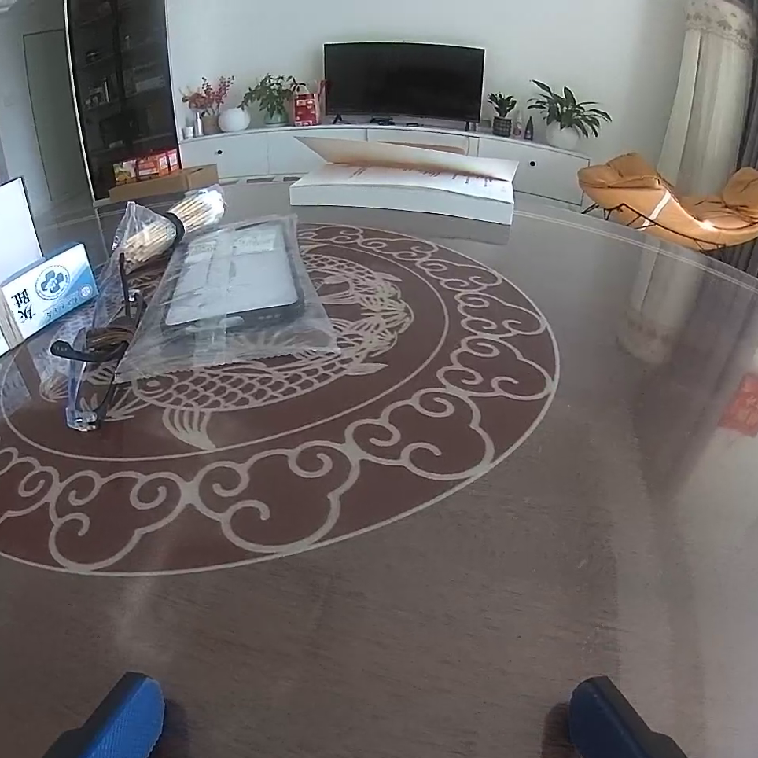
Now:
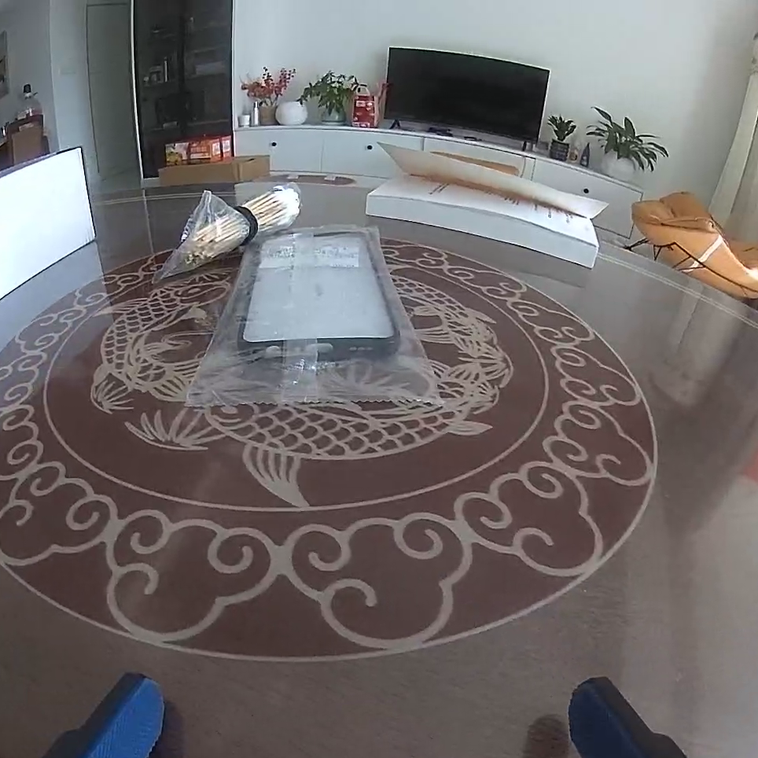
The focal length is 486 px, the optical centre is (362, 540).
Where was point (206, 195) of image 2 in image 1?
[130, 205]
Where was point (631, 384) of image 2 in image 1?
[536, 317]
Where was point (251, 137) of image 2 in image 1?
[196, 147]
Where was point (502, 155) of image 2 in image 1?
[445, 137]
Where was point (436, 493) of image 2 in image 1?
[329, 424]
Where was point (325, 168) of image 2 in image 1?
[273, 170]
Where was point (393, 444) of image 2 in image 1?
[293, 390]
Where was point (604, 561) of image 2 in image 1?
[494, 465]
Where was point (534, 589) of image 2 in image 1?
[419, 492]
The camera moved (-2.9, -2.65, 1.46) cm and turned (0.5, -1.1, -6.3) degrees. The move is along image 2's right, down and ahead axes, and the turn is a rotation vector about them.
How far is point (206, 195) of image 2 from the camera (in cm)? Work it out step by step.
Match in image 1: (130, 205)
Lens distortion: too large to triangulate
Depth by eye ≈ 22.9 cm
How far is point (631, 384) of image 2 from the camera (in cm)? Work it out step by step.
Match in image 1: (536, 317)
Lens distortion: too large to triangulate
Depth by eye ≈ 21.8 cm
